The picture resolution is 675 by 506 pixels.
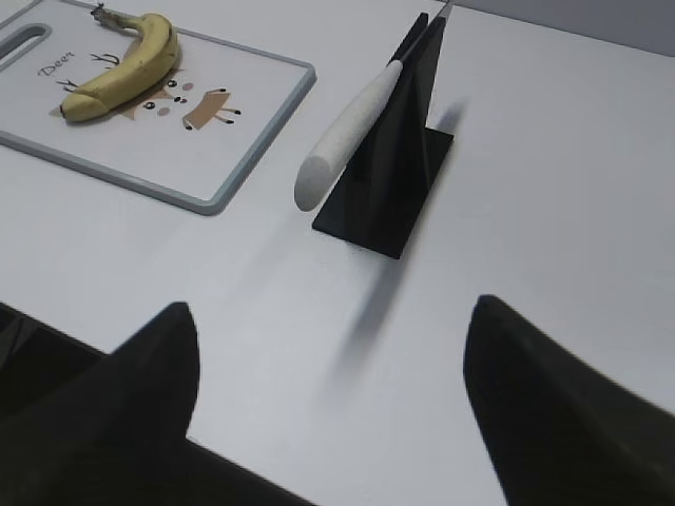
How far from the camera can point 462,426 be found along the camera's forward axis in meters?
0.341

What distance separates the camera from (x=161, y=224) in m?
0.435

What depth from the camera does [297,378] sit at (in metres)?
0.358

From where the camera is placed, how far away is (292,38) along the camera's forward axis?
23.36 inches

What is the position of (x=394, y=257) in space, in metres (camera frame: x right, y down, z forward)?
(0.045, 0.020, 0.418)

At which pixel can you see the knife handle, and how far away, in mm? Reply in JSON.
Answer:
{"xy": [343, 131], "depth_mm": 292}

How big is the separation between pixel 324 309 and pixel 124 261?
6.45 inches

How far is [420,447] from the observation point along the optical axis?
0.332m

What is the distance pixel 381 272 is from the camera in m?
0.411

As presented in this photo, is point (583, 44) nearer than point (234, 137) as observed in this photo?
No

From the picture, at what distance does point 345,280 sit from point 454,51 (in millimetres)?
325

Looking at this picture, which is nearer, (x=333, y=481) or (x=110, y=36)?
(x=333, y=481)

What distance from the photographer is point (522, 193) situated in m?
0.461

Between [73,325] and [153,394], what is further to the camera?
[73,325]

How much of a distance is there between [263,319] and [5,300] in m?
0.194

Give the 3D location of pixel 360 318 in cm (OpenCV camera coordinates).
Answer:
(1.5, 6.4, 38.6)

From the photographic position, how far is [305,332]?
1.243 feet

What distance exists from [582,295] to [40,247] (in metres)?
0.429
